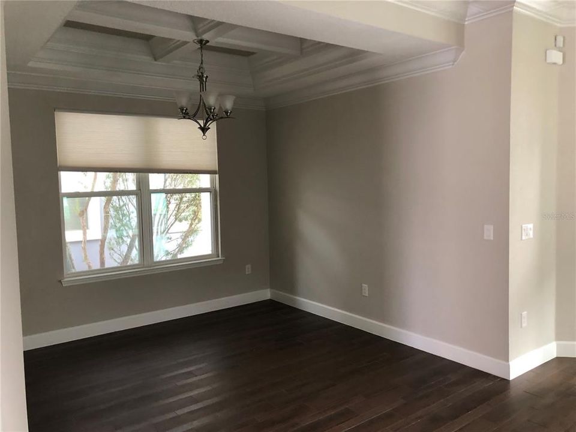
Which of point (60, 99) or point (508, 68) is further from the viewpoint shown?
point (60, 99)

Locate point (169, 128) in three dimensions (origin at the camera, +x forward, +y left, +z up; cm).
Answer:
(483, 127, 94)

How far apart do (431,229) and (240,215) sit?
2442 mm

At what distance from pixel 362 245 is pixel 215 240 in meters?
1.82

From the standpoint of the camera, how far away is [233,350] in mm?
4059

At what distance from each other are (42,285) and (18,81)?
73.1 inches

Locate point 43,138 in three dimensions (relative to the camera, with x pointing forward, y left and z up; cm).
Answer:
(415, 226, 71)

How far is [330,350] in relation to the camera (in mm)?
3990

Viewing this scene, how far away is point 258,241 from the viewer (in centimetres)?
564

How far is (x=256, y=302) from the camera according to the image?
557 centimetres

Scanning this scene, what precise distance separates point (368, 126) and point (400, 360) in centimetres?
213

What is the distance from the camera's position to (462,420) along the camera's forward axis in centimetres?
280

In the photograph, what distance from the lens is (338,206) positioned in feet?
15.4

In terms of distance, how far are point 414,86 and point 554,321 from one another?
225cm

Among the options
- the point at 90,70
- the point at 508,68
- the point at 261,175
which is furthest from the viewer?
the point at 261,175

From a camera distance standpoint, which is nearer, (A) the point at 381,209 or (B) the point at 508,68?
(B) the point at 508,68

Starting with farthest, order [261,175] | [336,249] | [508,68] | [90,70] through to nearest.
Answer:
[261,175] → [336,249] → [90,70] → [508,68]

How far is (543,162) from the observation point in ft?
11.4

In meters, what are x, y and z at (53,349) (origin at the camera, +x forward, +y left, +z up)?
(4.16, 2.18, -1.24)

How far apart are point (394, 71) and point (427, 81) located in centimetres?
33

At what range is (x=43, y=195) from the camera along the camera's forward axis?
4.18 m

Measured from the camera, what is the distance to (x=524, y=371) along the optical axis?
340 cm

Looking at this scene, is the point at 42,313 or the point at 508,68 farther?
the point at 42,313
